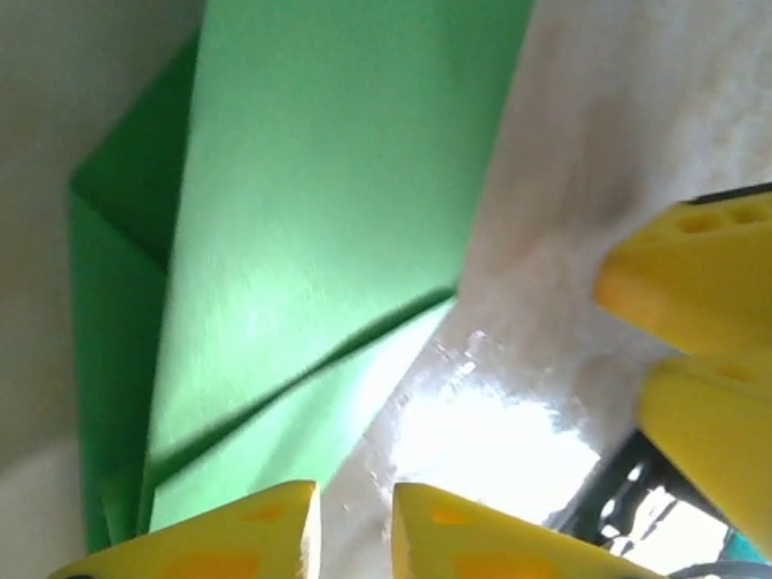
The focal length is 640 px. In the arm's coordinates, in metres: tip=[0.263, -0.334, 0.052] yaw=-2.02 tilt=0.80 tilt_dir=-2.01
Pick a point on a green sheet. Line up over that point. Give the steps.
Green sheet: pixel (367, 12)
Going straight down, the gripper lands at: (230, 420)
Offset right in the picture ≈ 0.035 m
Offset up in the picture ≈ 0.067 m
Picture right, in the arm's axes = (cos(yaw), sin(yaw)) = (cos(-2.02), sin(-2.02)) = (-0.434, -0.901)
Picture up, in the arm's axes = (-sin(yaw), cos(yaw)) = (0.901, -0.434)
Move = offset right × picture right + offset up × picture up = 0.035 × (-0.434, -0.901) + 0.067 × (0.901, -0.434) = (0.045, -0.061) m
New position = tip + move = (0.263, -0.334) + (0.045, -0.061) = (0.308, -0.395) m
Distance to move = √(0.045² + (-0.061)²) = 0.076 m
Lined up already (within 0.02 m)? 0.076 ≥ 0.02, so no
